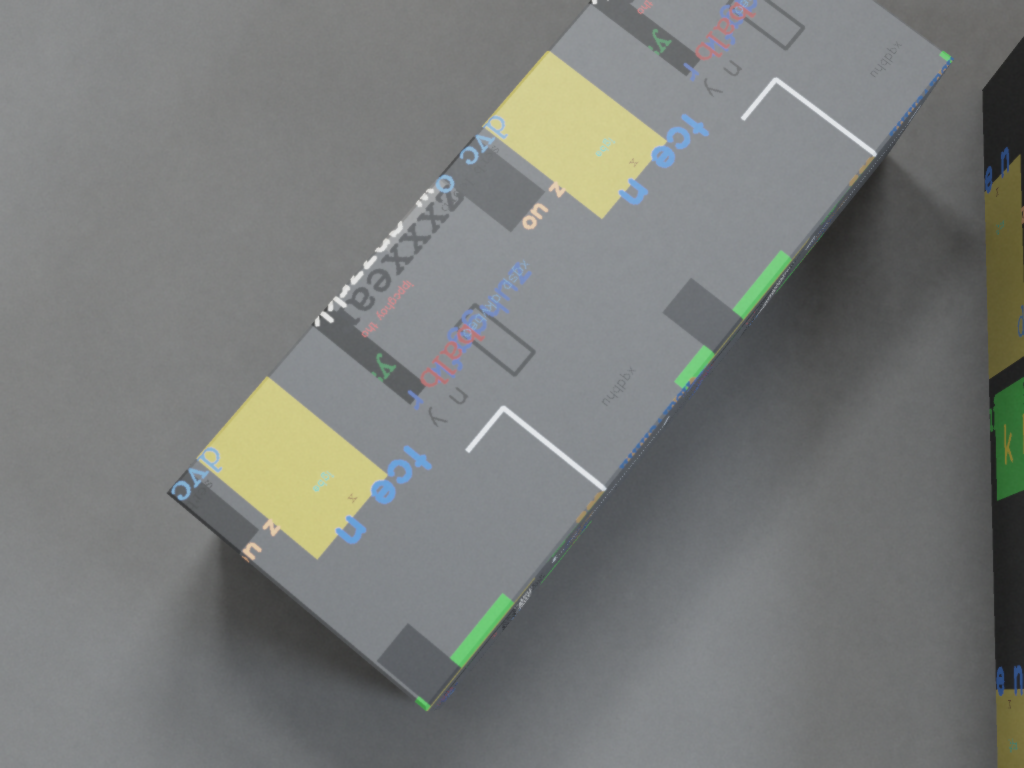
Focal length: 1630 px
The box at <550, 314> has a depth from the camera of 15 inches.
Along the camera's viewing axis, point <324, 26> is 18 inches out.
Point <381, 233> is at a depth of 17 inches.
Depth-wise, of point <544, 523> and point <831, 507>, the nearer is point <544, 523>.
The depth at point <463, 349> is 14 inches.
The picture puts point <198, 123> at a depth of 18 inches.
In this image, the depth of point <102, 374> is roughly 17 inches.
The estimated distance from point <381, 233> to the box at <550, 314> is 4 inches.
